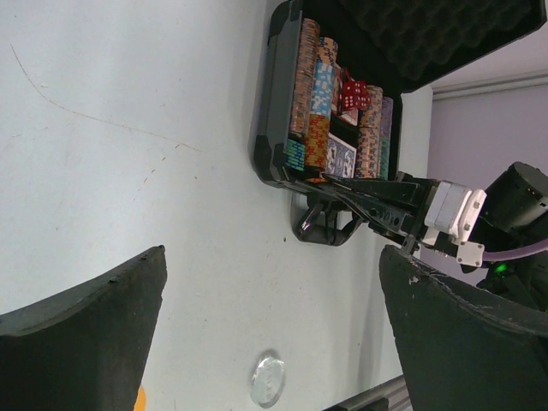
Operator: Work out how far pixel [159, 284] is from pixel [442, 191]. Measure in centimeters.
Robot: 26.4 centimeters
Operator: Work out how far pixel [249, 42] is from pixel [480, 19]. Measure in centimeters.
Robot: 33.7 centimeters
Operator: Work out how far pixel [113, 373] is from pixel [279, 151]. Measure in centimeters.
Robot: 31.3 centimeters
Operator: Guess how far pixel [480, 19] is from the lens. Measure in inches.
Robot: Its depth is about 19.9 inches.
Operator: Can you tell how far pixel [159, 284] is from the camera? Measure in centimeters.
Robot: It's roughly 14.1 centimeters from the lens.
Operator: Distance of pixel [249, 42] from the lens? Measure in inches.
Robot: I'd estimate 16.2 inches.
